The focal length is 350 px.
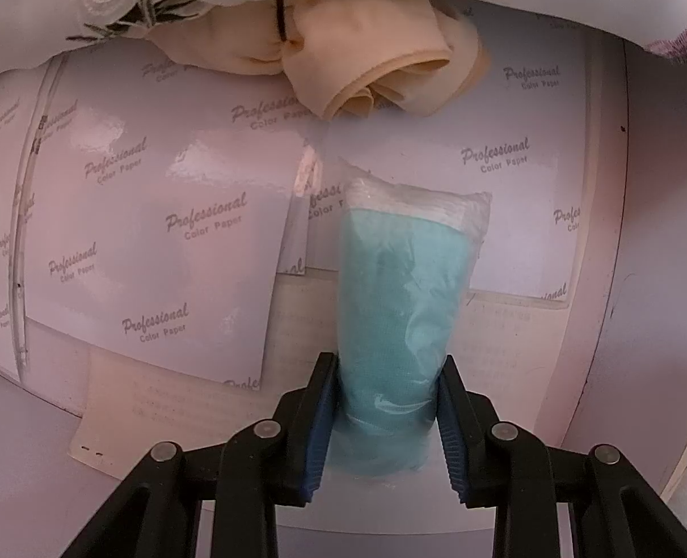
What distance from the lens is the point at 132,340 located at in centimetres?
14.4

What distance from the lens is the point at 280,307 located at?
143mm

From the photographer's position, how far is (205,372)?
0.15 metres

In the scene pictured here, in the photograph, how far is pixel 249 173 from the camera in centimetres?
13.6

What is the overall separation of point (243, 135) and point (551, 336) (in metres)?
0.17

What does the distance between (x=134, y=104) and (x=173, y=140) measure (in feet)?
0.11

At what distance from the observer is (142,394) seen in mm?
147

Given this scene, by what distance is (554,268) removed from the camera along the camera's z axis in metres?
0.14

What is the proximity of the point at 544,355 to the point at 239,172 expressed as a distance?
6.38 inches

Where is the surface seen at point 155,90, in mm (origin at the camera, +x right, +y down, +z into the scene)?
(-90, -86, 129)

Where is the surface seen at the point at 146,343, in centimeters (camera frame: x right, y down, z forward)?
(-9.4, 3.1, 14.5)

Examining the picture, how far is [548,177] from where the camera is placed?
0.14 m

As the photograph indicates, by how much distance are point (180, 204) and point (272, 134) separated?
0.162 feet

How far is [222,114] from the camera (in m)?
0.13
